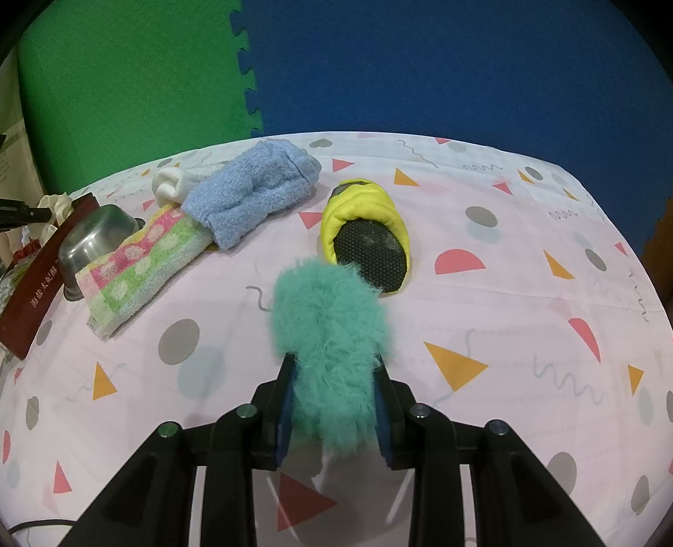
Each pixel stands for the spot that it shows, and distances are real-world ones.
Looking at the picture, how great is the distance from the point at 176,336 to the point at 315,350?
0.315ft

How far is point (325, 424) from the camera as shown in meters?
0.086

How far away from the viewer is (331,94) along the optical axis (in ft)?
1.089

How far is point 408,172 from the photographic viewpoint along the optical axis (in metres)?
0.266

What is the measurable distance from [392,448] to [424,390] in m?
0.055

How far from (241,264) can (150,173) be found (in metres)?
0.352

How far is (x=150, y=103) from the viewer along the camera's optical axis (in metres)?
0.335

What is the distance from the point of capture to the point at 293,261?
17.8 cm

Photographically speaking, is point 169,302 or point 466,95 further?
point 466,95

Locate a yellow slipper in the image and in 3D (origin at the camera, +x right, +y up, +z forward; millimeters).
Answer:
(370,203), at (21, 43, 159)

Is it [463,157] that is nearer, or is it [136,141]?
[463,157]

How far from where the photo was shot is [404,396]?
86 mm

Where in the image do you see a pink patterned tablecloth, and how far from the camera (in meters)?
(508,320), 0.136 meters

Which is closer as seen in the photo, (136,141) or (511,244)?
(511,244)

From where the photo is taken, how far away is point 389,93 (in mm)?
319

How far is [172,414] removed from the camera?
105mm

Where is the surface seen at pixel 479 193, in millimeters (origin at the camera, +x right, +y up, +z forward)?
(147, 85, 238)

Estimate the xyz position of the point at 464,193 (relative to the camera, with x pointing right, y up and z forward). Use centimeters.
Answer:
(12.8, 8.2, 23.7)

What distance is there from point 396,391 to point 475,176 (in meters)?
0.275
